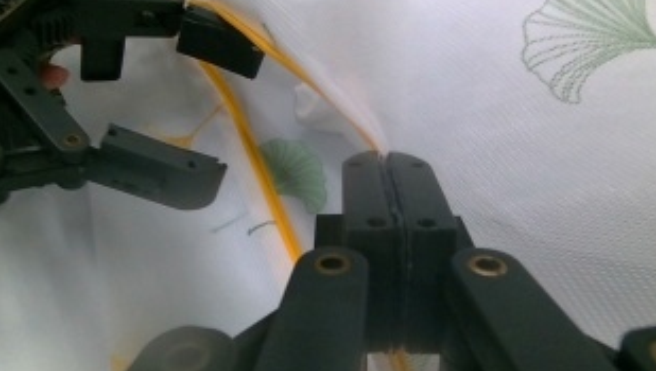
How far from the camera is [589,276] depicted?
172 mm

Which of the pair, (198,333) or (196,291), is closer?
(198,333)

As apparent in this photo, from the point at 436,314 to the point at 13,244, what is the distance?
0.744 feet

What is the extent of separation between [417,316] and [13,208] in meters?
0.240

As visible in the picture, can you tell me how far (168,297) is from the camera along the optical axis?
19.9cm

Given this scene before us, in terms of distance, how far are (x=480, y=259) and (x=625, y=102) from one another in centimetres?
19.2

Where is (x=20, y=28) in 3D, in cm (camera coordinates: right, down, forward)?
(-10.9, -5.6, 16.4)

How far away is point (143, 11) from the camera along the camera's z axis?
0.650 feet

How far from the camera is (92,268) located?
21.4cm

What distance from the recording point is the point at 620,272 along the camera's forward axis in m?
0.171

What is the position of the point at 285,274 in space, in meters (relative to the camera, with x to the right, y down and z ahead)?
(-0.017, 0.037, 0.195)

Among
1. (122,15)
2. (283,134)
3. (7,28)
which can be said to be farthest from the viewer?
(283,134)

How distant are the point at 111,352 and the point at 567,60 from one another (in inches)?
9.91

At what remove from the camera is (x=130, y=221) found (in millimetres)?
225

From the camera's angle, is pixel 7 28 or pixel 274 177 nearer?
pixel 7 28

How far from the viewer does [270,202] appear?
0.218 m

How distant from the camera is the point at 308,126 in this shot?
9.21 inches

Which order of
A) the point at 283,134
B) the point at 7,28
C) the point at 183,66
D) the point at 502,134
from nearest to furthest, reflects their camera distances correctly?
the point at 7,28 → the point at 502,134 → the point at 283,134 → the point at 183,66

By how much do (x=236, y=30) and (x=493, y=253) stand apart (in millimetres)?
176

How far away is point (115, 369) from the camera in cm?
18.4

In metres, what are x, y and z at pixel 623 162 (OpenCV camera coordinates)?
(0.129, -0.010, 0.197)

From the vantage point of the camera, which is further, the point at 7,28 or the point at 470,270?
the point at 7,28

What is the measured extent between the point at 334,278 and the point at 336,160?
0.519 feet
